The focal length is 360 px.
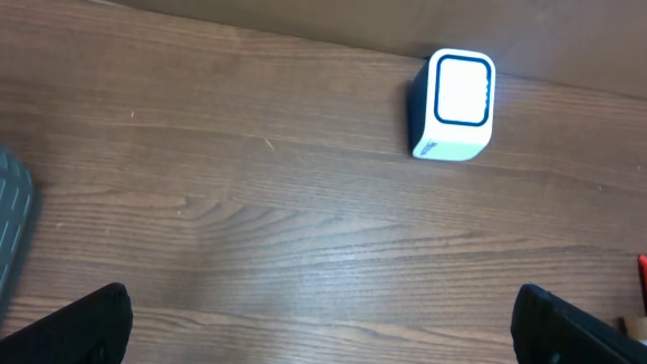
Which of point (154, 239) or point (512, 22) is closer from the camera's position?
point (154, 239)

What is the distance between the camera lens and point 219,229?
42.2 cm

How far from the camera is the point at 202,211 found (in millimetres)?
425

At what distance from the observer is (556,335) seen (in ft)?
0.243

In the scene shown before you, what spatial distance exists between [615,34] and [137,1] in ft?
2.108

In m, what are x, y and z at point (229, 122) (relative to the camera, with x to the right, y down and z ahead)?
(-0.122, -0.077, 0.464)

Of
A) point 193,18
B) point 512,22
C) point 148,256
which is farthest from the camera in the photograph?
point 193,18

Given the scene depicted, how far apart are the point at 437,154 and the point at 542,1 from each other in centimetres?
22.2

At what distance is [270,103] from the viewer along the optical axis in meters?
0.483

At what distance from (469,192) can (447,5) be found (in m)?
0.245

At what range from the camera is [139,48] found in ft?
1.555

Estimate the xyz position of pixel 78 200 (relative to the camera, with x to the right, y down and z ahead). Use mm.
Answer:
(-278, 21, 404)

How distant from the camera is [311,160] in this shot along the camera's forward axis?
1.535 ft

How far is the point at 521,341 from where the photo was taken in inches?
3.34

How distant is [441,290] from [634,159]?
395 millimetres

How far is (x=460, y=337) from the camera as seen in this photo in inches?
17.03

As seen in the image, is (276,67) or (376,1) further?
(276,67)

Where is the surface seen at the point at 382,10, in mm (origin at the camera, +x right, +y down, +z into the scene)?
(77, -224, 471)

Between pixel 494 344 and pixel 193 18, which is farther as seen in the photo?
pixel 193 18

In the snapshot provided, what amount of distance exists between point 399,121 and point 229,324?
339 millimetres

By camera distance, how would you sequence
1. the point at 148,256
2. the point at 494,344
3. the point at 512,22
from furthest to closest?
the point at 512,22 → the point at 494,344 → the point at 148,256

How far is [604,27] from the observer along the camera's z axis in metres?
0.468

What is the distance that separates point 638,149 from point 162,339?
0.726 metres
